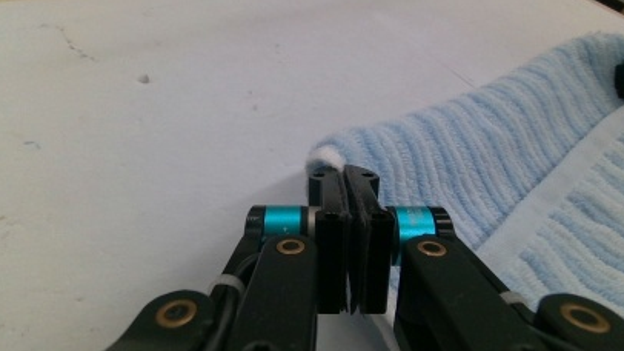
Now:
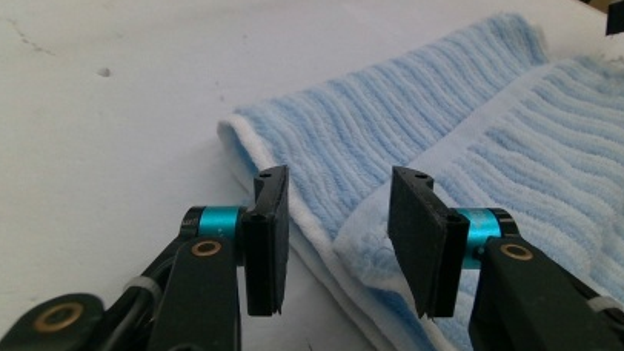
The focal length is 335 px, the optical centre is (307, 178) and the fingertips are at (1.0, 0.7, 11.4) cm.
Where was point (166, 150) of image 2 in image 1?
[203, 157]
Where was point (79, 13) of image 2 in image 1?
[120, 20]
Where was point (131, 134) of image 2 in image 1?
[169, 141]
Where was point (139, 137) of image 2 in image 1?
[176, 144]
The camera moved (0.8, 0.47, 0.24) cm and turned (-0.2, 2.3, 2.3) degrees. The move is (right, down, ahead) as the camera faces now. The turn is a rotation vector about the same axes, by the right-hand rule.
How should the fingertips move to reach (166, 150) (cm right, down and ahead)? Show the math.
Match in image 1: (203, 157)
Lens distortion: small
Without the rotation = (203, 157) rotated by (0.2, -2.3, -2.3) degrees = (187, 160)
Shift in x = 187 − 166 = 21 px
Pixels from centre = 187 − 307 = -120 px
Depth = (focal length × move right − pixels from centre × move ahead) / shift = (335 × 0.8 − (-120) × 0.24) / 21 = (268 − (-28.8)) / 21 = 296.8 / 21 = 14.1 cm
Right of the camera = (x − centre x) × depth / focal length = (166 − 307) × 14.1 / 335 = -5.9 cm
Down from the camera = (y − centre y) × depth / focal length = (150 − 178) × 14.1 / 335 = -1.2 cm
Offset = (right, down, depth) − fingertips = (-5.9, -1.2, 14.1) − (1.0, 0.7, 11.4) = (-6.9, -1.9, 2.7) cm
If I closed now, would that point be between the fingertips? no
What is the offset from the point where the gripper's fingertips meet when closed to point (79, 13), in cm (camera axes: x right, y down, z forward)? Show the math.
Match in image 1: (120, 20)
Lens distortion: small
Without the rotation = (120, 20) rotated by (0.2, -2.3, -2.3) degrees = (95, 23)
Shift in x = 95 − 79 = 16 px
Pixels from centre = 95 − 307 = -212 px
Depth = (focal length × move right − pixels from centre × move ahead) / shift = (335 × 0.8 − (-212) × 0.24) / 16 = (268 − (-50.88)) / 16 = 318.88 / 16 = 19.9 cm
Right of the camera ≈ -13.7 cm
Down from the camera ≈ -10.0 cm
Offset = (right, down, depth) − fingertips = (-13.7, -10.0, 19.9) − (1.0, 0.7, 11.4) = (-14.7, -10.7, 8.5) cm
If I closed now, would that point be between the fingertips? no
